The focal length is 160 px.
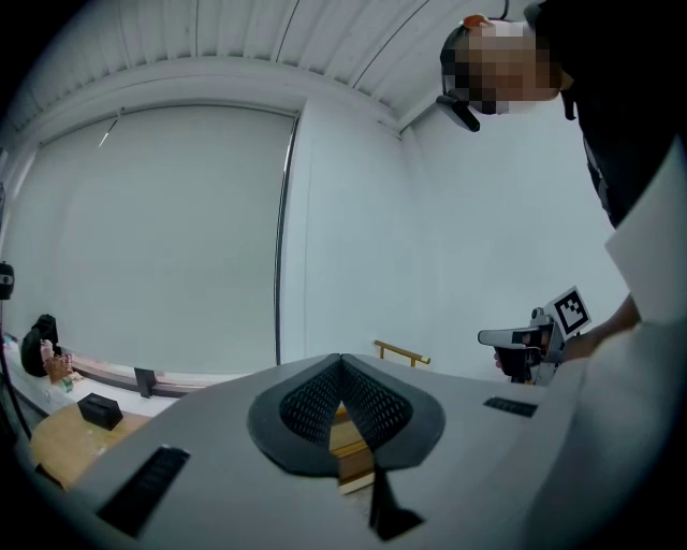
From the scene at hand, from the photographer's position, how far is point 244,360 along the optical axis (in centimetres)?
75.5

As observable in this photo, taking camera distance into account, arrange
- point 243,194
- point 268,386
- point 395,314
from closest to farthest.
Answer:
point 268,386 < point 243,194 < point 395,314

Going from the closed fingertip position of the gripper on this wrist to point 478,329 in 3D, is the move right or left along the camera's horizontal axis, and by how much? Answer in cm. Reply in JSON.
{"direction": "right", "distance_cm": 86.1}

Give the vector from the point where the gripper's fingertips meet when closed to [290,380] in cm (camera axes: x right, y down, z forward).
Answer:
(-3.5, 0.3, -3.5)

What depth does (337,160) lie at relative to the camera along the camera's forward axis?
93.6 centimetres

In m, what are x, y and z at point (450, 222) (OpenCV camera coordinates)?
(0.798, -0.382, 1.023)

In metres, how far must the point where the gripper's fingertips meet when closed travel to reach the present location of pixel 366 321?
0.853

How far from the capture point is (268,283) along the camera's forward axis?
859mm

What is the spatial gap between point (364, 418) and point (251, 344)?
0.913 metres

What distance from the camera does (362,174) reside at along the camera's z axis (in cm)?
101.9

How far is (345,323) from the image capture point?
859 mm

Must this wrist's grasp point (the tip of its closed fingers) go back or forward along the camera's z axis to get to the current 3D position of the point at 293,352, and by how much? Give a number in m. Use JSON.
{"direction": "forward", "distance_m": 0.606}

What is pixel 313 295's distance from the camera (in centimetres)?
79.3

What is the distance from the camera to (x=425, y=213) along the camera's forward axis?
3.876ft

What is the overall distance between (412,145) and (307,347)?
6.060 feet

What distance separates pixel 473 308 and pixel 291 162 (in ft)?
4.878

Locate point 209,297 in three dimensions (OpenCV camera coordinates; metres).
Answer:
(-0.679, 0.113, 0.707)

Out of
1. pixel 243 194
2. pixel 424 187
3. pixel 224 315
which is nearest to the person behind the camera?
pixel 224 315

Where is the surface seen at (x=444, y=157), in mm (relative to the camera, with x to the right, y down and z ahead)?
(842, -955, 1008)

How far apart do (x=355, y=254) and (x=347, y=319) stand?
374 mm

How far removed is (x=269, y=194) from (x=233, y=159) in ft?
1.185

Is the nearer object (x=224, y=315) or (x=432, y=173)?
(x=224, y=315)

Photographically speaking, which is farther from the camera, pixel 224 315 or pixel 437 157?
pixel 437 157

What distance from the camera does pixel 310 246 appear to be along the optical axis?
0.807 meters

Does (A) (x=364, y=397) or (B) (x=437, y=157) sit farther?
(B) (x=437, y=157)

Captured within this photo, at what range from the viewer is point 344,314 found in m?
0.861

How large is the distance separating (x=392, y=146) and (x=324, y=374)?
1768 mm
